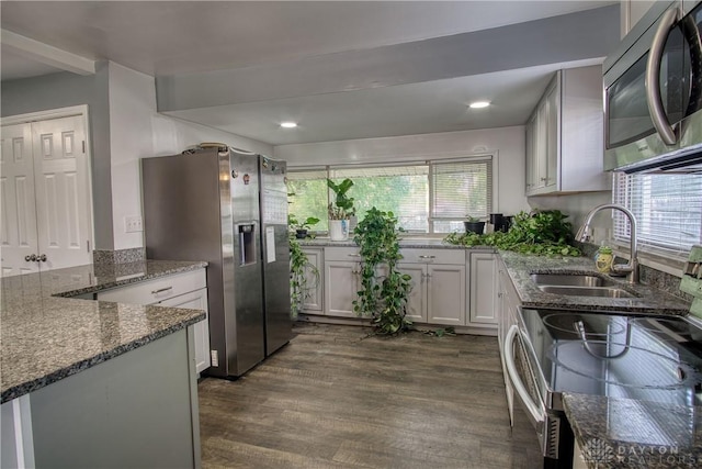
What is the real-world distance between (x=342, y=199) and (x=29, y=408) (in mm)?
3589

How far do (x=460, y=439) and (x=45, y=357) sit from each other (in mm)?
1935

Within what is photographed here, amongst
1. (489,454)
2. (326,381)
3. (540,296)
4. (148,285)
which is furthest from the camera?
(326,381)

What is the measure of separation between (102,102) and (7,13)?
2.27 ft

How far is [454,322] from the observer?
3.72 meters

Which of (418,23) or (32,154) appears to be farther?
(32,154)

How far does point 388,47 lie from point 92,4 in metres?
1.67

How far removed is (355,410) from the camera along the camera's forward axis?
93.4 inches

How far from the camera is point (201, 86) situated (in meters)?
2.94

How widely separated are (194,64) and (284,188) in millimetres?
1206

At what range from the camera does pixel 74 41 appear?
7.66 feet

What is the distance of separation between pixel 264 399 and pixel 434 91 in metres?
2.47

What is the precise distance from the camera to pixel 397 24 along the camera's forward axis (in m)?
2.18

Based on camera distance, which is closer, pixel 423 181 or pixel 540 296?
pixel 540 296

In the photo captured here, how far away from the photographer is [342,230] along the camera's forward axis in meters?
4.31

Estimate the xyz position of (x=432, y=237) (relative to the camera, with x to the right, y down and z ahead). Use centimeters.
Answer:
(96, 4, 438)

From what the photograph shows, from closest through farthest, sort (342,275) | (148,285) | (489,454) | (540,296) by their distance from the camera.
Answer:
1. (540,296)
2. (489,454)
3. (148,285)
4. (342,275)

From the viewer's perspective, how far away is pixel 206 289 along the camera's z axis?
9.07 ft

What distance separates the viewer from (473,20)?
2.13m

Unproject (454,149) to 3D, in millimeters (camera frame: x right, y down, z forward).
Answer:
(1154, -940, 4168)

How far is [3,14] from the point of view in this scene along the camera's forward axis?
2.02 metres

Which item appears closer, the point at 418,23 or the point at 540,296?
the point at 540,296

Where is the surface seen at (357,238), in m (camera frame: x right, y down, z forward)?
(0.06, 0.05, 3.91)
